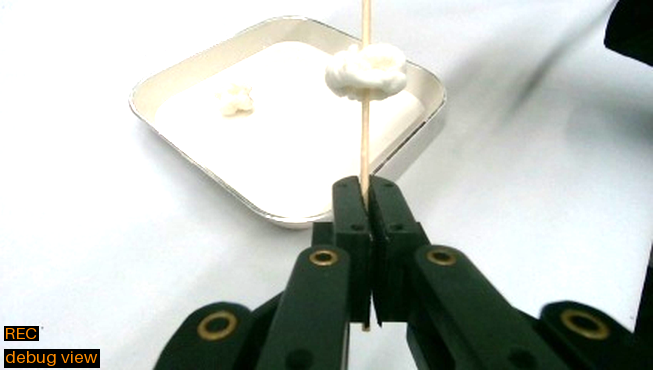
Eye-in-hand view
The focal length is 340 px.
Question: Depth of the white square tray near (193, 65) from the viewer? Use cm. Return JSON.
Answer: {"answer_cm": 22.0}

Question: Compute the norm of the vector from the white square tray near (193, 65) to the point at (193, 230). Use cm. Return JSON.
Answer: {"answer_cm": 12.0}

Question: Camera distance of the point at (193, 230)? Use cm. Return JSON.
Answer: {"answer_cm": 16.0}

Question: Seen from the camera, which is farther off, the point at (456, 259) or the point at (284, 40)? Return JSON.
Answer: {"answer": "point at (284, 40)"}

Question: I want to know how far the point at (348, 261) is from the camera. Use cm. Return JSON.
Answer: {"answer_cm": 7.0}

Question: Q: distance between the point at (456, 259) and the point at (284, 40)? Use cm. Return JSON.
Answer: {"answer_cm": 24.3}

